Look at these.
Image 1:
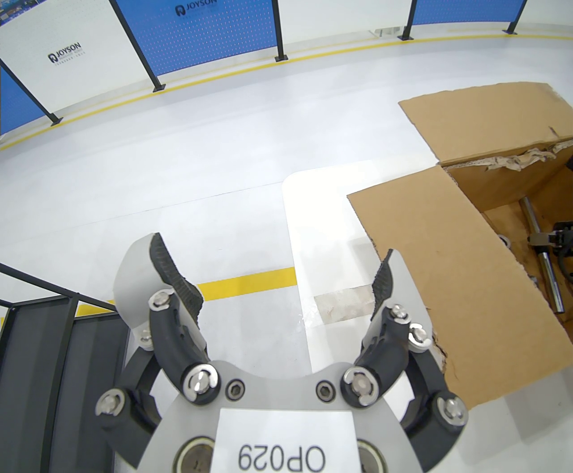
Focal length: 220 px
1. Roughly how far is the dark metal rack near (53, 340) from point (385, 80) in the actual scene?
~281 centimeters
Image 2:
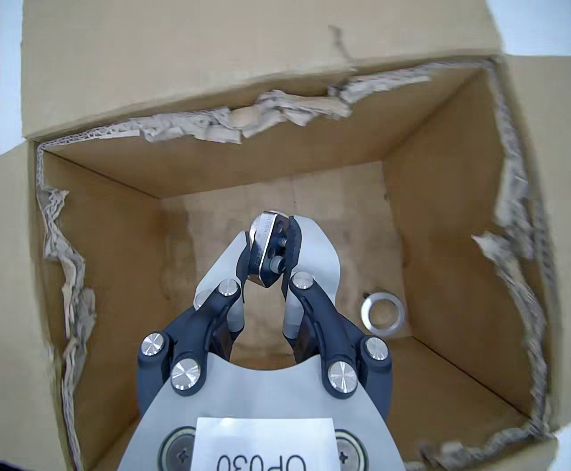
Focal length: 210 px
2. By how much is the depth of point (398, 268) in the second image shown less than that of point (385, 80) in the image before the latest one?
135 centimeters
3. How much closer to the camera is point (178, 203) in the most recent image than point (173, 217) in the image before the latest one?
77 centimeters
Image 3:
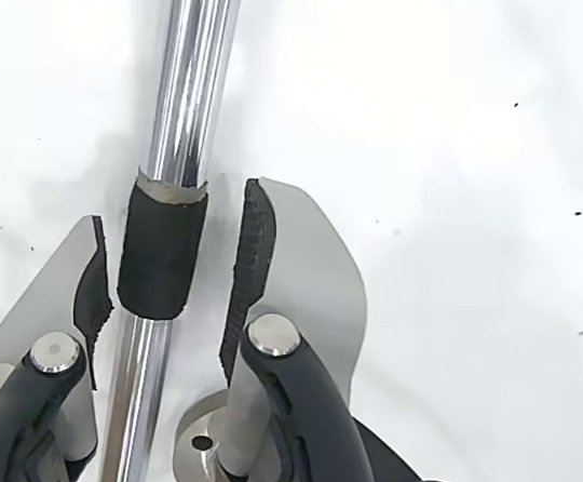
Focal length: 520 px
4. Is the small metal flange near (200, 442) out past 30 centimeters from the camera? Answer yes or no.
no
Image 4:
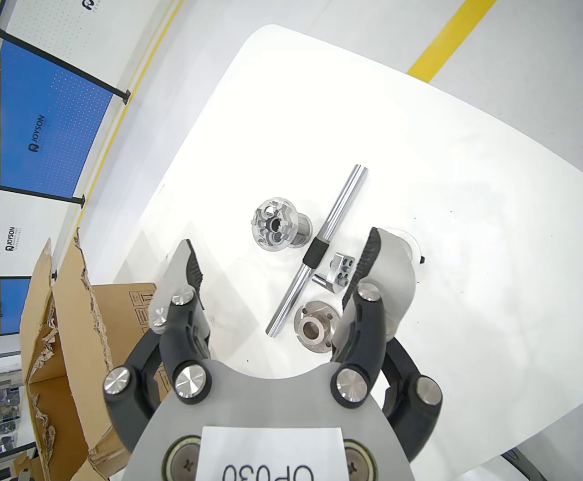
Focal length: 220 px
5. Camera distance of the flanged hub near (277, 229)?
~23 centimeters
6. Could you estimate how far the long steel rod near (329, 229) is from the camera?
~24 centimeters
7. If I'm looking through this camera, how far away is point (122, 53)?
~205 centimeters
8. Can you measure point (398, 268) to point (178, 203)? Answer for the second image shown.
~60 centimeters
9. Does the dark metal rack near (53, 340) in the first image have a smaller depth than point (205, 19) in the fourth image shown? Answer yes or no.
yes
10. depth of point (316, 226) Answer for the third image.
~11 centimeters
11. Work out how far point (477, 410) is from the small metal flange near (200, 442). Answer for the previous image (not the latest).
~8 centimeters
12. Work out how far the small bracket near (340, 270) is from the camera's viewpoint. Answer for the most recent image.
~22 centimeters
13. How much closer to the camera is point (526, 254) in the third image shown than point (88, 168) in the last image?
241 centimeters
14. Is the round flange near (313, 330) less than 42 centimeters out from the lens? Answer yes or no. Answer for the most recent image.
yes
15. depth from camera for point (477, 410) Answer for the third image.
~17 centimeters
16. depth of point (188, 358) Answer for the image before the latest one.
~15 centimeters
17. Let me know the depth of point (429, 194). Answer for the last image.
~20 centimeters
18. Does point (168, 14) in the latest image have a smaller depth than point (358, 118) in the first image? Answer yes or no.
no
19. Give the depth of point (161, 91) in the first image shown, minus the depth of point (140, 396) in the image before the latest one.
221 centimeters
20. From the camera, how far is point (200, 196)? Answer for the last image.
~39 centimeters
